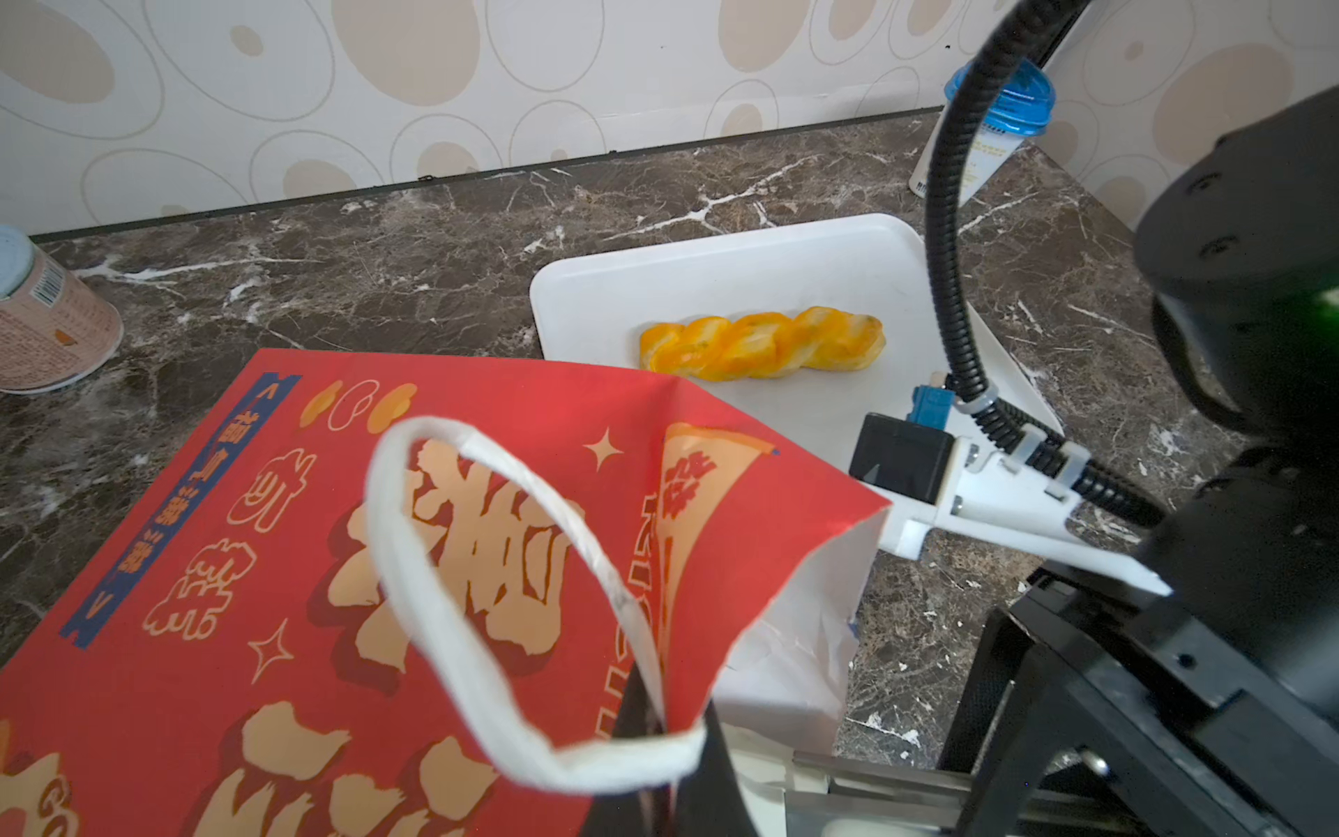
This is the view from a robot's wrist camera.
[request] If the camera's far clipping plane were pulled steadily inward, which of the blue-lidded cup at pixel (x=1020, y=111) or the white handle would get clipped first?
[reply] the blue-lidded cup
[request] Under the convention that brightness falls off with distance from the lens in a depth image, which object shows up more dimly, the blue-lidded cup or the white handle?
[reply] the blue-lidded cup
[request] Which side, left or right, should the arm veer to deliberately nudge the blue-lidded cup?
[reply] right
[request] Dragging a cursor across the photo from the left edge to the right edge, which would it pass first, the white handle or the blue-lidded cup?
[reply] the white handle
